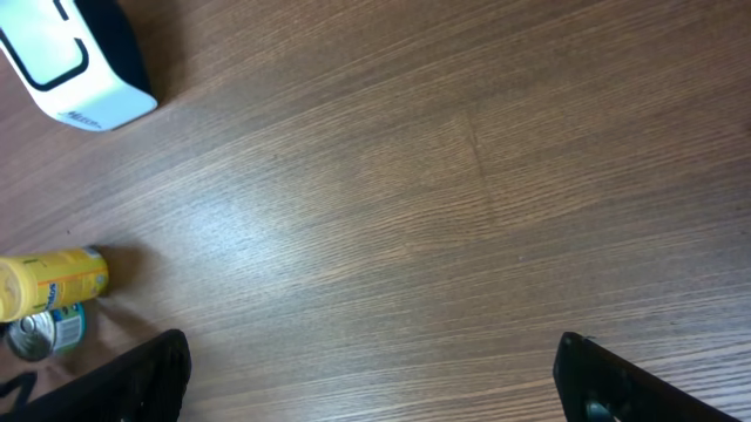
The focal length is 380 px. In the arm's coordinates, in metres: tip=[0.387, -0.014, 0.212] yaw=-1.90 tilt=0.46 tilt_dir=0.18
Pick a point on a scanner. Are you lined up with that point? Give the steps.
Scanner: pixel (70, 65)
Going straight down, the gripper lands at: (437, 244)
Gap right in the image ≈ -0.306 m
Gap up in the image ≈ 0.149 m
Image right, in the arm's axes = (cos(yaw), sin(yaw)) = (cos(-1.90), sin(-1.90)) = (-0.323, -0.946)
Image up, in the arm's axes = (-sin(yaw), cos(yaw)) = (0.946, -0.323)
Move = gap right · image right + gap up · image up = -0.306 · (-0.323, -0.946) + 0.149 · (0.946, -0.323) = (0.240, 0.241) m
Goal = tip + move = (0.387, -0.014) + (0.240, 0.241) = (0.627, 0.227) m
Distance to move = √(0.240² + 0.241²) = 0.340 m
Lined up (within 0.02 m)? 0.340 ≥ 0.02, so no
